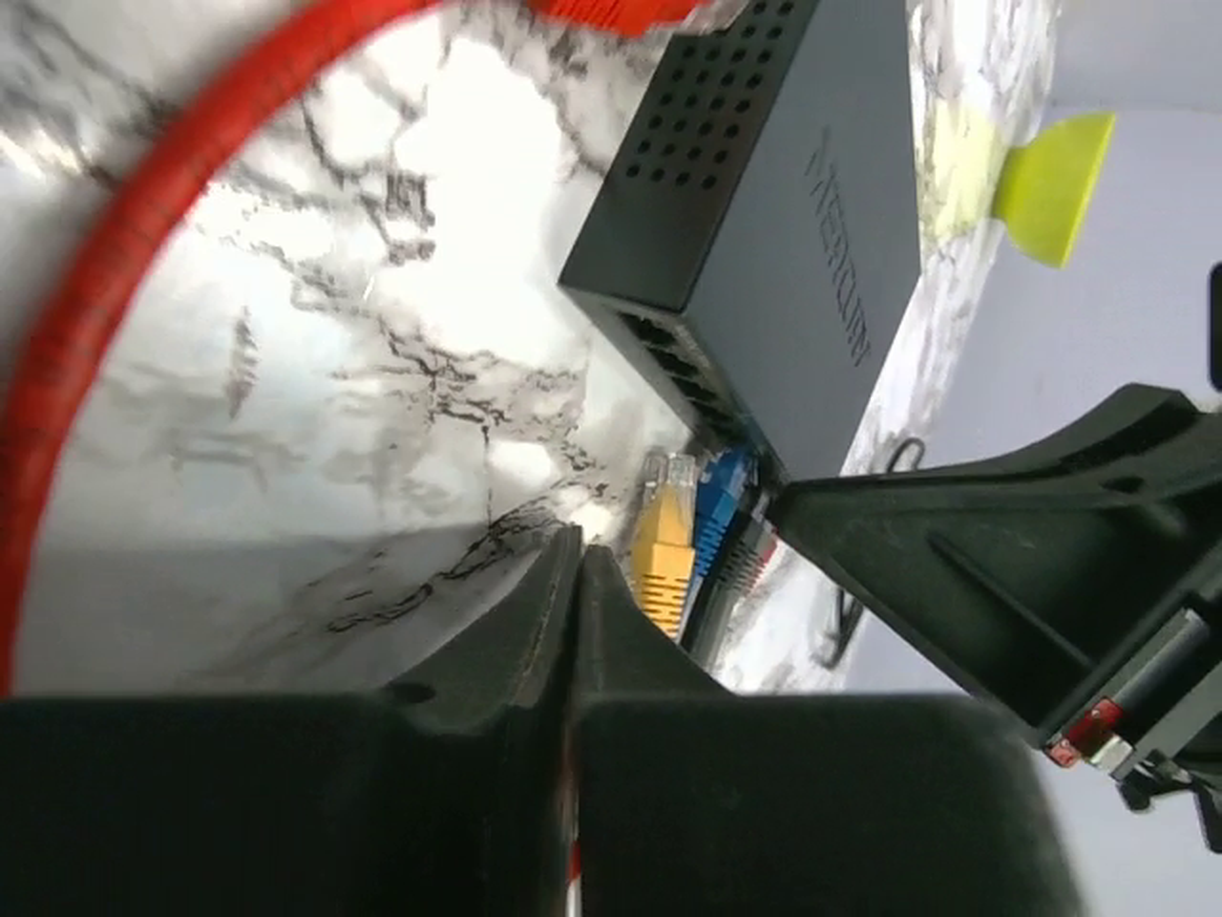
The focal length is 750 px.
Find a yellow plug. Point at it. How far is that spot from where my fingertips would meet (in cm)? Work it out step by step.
Where the fingertips would meet: pixel (583, 562), depth: about 14.9 cm
Yellow plug: pixel (663, 554), depth: about 17.7 cm
Forward = object depth - fingertip depth = 17.7 - 14.9 = 2.8 cm
Right of the fingertips: about 1.8 cm
Down from the fingertips: about 0.2 cm
Distance = sqrt(forward^2 + right^2 + down^2) = sqrt(2.8^2 + 1.8^2 + 0.2^2) = 3.3 cm
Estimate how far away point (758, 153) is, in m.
0.125
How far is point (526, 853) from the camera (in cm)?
6.5
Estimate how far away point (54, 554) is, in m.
0.074
